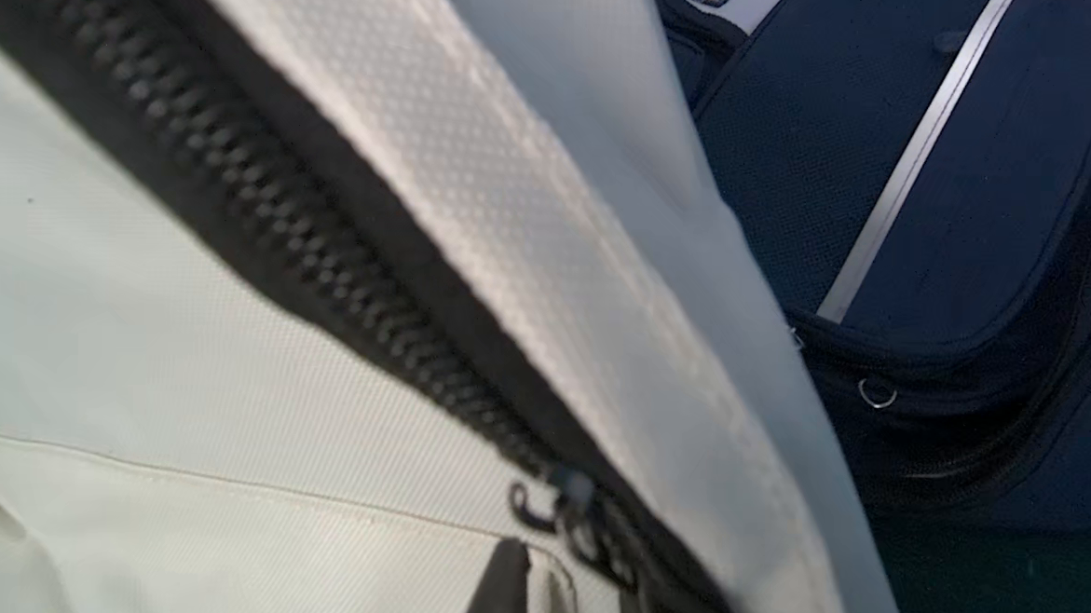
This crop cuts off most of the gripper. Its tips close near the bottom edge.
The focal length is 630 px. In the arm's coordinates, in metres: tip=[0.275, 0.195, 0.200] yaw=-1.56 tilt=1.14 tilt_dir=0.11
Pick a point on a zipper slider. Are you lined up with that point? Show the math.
Zipper slider: pixel (564, 514)
Going straight down, the gripper lands at: (564, 596)
Gap right in the picture: about 0.006 m
Gap up in the picture: about 0.002 m
Picture right, in the arm's axes = (cos(yaw), sin(yaw)) = (cos(-1.56), sin(-1.56)) = (0.011, -1.000)
Picture up, in the arm's axes = (-sin(yaw), cos(yaw)) = (1.000, 0.011)
Move = gap right * picture right + gap up * picture up = 0.006 * (0.011, -1.000) + 0.002 * (1.000, 0.011) = (0.002, -0.006) m
Goal = tip + move = (0.275, 0.195) + (0.002, -0.006) = (0.277, 0.189) m
Length of the move = sqrt(0.002^2 + (-0.006)^2) = 0.006 m
Lined up (within 0.02 m)? 0.006 < 0.02, so yes
